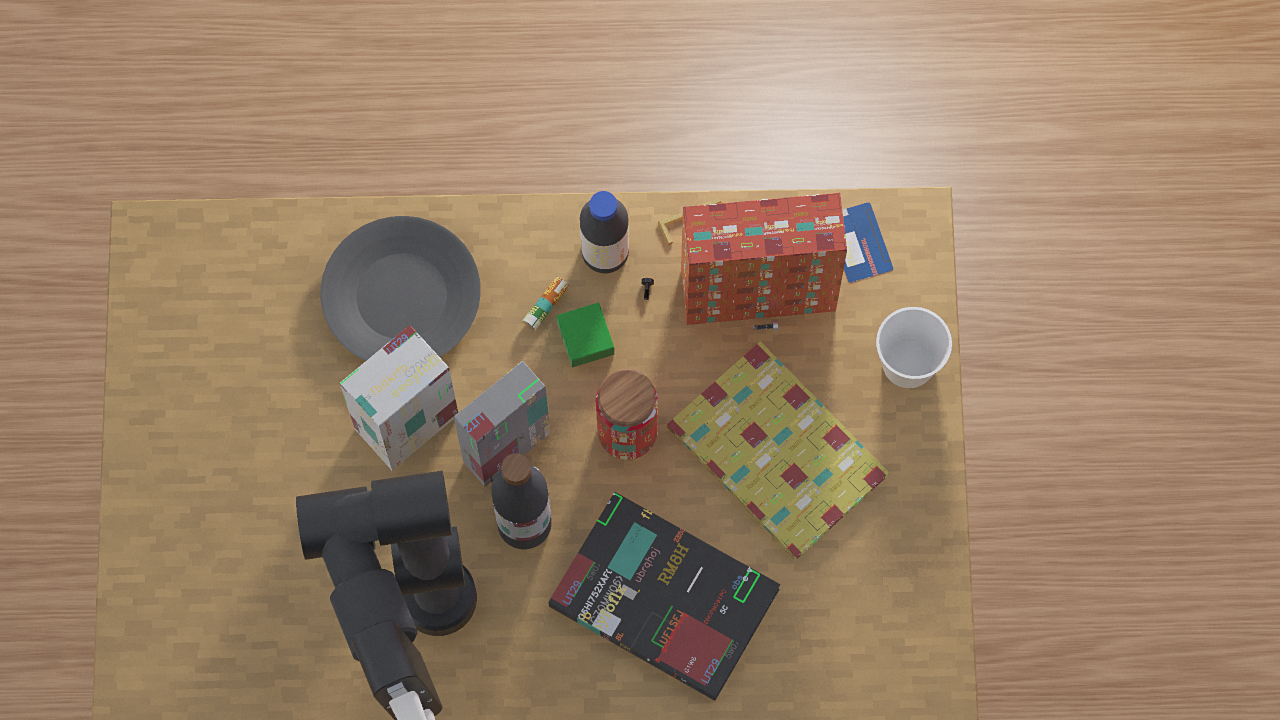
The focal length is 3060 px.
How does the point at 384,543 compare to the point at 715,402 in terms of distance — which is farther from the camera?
the point at 715,402

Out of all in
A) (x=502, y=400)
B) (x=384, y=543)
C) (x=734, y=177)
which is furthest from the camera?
(x=734, y=177)

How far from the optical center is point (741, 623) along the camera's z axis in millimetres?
3314

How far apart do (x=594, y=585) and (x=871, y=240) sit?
0.51 metres

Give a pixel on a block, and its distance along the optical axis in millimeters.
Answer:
(585, 334), 3410 millimeters

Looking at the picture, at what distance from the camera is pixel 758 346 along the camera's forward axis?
11.220 ft

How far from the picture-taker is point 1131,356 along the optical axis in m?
4.27

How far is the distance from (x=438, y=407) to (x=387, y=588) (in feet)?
1.33

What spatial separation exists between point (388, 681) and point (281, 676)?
47.4 centimetres

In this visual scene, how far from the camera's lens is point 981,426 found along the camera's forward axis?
423.9cm

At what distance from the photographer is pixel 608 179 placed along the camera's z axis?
435.0cm

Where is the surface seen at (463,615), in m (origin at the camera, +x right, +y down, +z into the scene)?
(-0.191, 0.276, 3.308)

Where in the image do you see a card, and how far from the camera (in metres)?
(864, 244), 3.469 metres

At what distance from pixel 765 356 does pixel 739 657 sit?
0.34m

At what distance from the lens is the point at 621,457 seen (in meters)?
3.38

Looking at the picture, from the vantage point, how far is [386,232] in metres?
3.46

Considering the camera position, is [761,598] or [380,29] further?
[380,29]

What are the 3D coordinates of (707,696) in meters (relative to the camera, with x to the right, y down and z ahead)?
(0.073, 0.365, 3.313)

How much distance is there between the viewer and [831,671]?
130.81 inches
